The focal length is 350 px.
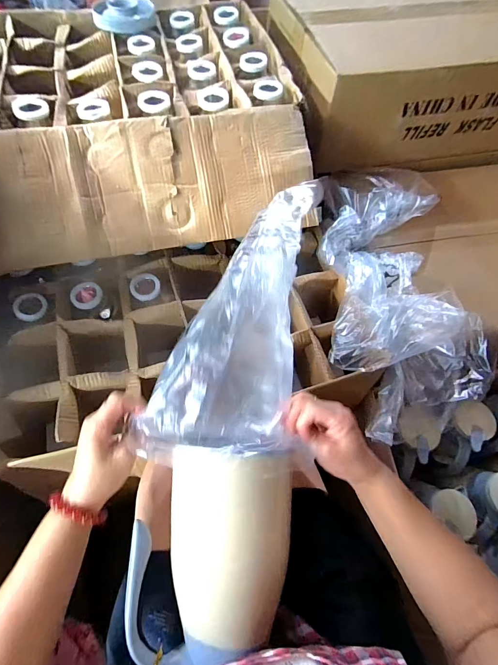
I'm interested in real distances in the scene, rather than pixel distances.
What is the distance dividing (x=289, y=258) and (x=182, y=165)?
329 mm

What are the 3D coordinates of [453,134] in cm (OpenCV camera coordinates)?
(49.3, -47.5, 88.0)

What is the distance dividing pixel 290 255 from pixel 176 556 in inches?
14.48

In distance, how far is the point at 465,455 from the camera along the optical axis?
0.74 metres

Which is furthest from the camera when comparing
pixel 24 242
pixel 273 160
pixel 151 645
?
pixel 273 160

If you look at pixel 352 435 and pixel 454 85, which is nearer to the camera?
pixel 352 435

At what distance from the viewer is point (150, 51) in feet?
2.52

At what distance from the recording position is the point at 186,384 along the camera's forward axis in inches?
13.11

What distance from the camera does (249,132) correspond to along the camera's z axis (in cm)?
65.9

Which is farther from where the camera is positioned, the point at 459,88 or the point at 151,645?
the point at 459,88

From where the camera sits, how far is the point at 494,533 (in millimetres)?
676

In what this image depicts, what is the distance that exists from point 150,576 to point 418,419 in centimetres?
55.9

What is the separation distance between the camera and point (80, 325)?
631mm

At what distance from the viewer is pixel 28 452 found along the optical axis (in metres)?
0.63

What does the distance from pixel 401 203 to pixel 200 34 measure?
0.57m

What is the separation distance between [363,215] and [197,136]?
0.36 meters

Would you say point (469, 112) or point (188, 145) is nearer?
point (188, 145)

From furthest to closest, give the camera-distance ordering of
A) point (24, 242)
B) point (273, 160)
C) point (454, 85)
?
point (454, 85)
point (273, 160)
point (24, 242)

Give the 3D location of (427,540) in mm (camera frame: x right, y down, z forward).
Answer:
(186, 218, 362)

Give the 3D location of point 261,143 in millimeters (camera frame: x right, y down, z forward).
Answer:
(23, -344, 661)

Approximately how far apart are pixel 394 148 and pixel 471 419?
639mm

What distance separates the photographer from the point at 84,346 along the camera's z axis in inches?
30.56

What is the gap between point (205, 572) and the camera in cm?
33.8
